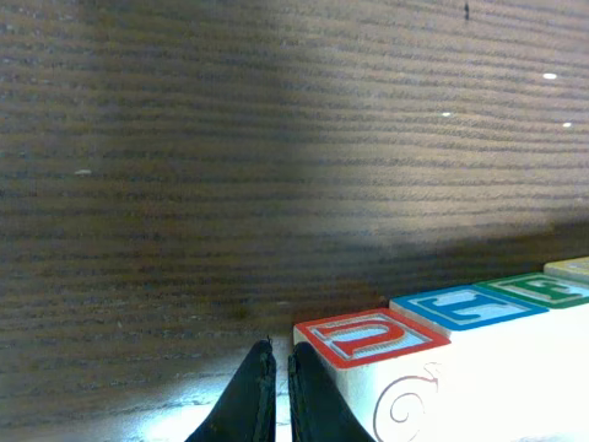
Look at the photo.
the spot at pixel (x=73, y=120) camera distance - 8.7 centimetres
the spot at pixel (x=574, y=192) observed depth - 14.4 centimetres
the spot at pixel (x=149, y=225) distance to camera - 9.4 centimetres
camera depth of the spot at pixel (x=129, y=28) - 8.9 centimetres
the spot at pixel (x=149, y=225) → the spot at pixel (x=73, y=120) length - 2.8 centimetres
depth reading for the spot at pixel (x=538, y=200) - 13.8 centimetres
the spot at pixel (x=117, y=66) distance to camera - 8.9 centimetres
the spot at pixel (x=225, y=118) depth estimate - 9.9 centimetres
